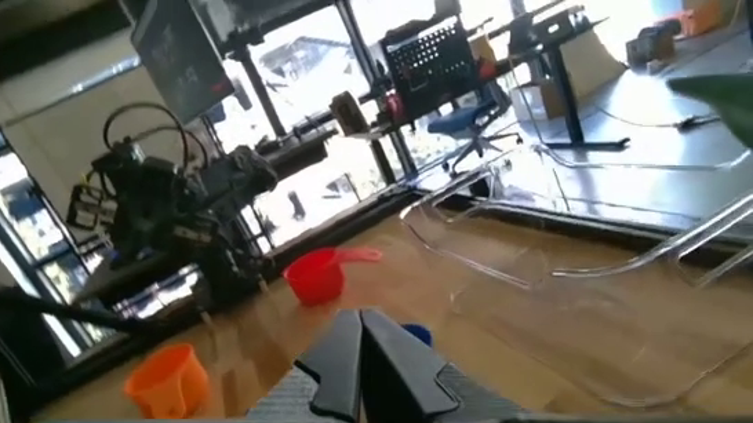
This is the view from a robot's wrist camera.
| the orange cup at (166, 385) L/R of the jaws | left |
| the orange cup at (166, 385) ahead of fingertips along the gripper's axis (metres) | 0.299 |
